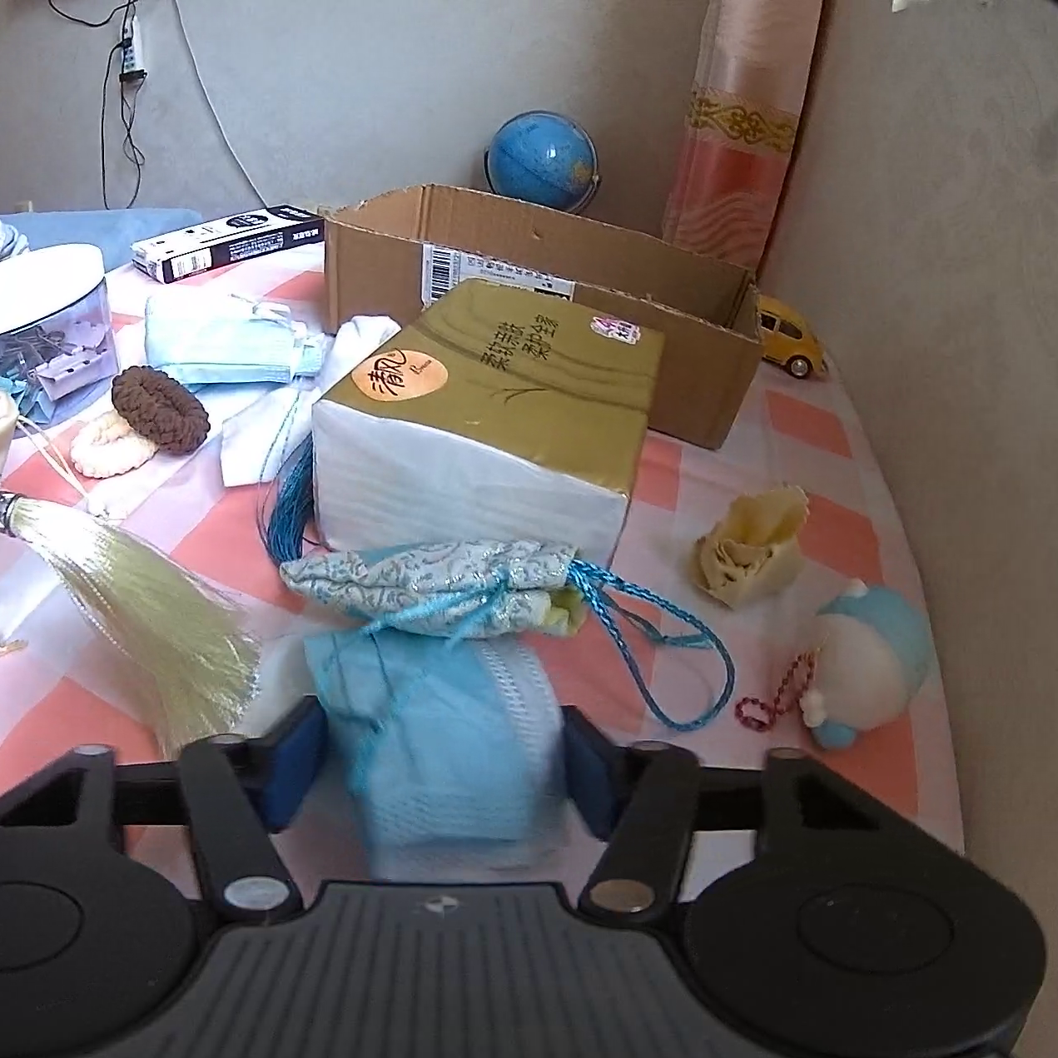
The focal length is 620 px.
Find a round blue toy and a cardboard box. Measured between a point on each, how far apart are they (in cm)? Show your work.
Round blue toy: pixel (538, 159), depth ~ 89.2 cm
Cardboard box: pixel (497, 419), depth ~ 17.2 cm
Gap across the image ~ 68.2 cm
Depth gap = 89.2 - 17.2 = 72.0 cm
Total distance = sqrt(gap across the image**2 + depth gap**2) = sqrt(68.2**2 + 72.0**2) = 99.2 cm
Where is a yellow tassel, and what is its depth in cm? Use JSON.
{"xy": [192, 655], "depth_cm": 14.2}
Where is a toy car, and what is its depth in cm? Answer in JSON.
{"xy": [793, 347], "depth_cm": 37.4}
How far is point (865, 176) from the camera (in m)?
0.38
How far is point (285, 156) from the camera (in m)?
1.18
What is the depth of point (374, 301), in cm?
30.0
